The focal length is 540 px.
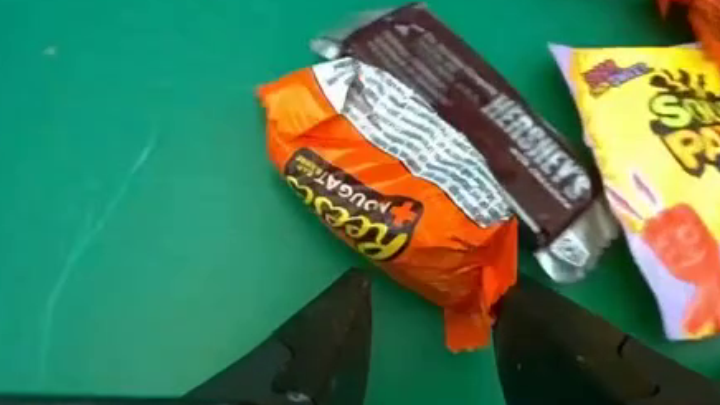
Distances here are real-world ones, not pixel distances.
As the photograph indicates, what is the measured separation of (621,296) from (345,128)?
75 millimetres

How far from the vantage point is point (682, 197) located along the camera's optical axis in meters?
0.123

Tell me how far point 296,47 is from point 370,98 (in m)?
0.039

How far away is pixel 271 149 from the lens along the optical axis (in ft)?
0.374

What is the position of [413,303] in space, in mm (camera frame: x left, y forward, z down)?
(-12, 118, 22)

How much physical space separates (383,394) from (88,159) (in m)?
0.084

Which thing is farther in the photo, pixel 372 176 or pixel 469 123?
pixel 469 123

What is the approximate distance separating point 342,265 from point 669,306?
0.070 meters

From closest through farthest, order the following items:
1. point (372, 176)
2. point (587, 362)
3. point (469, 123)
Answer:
point (587, 362) → point (372, 176) → point (469, 123)

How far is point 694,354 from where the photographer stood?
11.8 cm

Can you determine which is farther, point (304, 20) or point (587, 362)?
point (304, 20)

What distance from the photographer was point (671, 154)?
12.8 cm

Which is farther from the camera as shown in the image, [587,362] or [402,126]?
[402,126]

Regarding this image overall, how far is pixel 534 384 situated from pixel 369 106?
61 mm

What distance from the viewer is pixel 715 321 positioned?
11.2 cm

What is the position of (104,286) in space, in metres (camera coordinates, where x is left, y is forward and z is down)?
(0.053, 0.111, 0.018)

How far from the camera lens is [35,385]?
0.337 feet

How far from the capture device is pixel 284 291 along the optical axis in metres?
0.116

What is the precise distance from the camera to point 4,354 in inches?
4.10

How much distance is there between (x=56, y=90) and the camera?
5.01 inches

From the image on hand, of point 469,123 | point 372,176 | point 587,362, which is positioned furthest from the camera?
point 469,123

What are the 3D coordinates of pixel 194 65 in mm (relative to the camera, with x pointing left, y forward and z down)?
(42, 134, -35)
